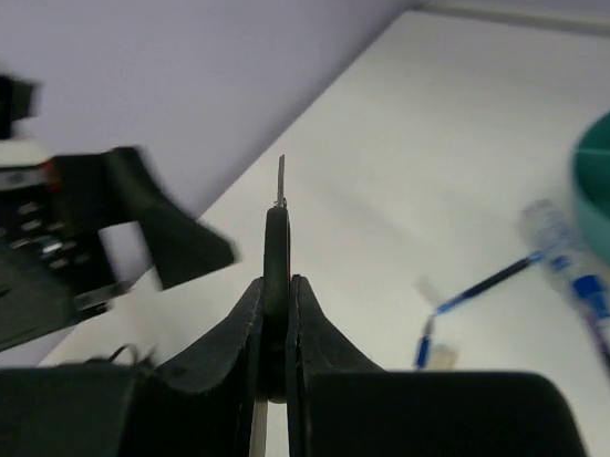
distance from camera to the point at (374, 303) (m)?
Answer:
0.489 meters
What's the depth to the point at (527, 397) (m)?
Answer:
0.033 meters
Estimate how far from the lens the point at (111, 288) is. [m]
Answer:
0.272 meters
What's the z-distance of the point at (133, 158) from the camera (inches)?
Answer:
11.5 inches
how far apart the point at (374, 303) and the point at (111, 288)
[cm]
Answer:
29.9 centimeters
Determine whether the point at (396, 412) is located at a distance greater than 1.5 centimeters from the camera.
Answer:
Yes
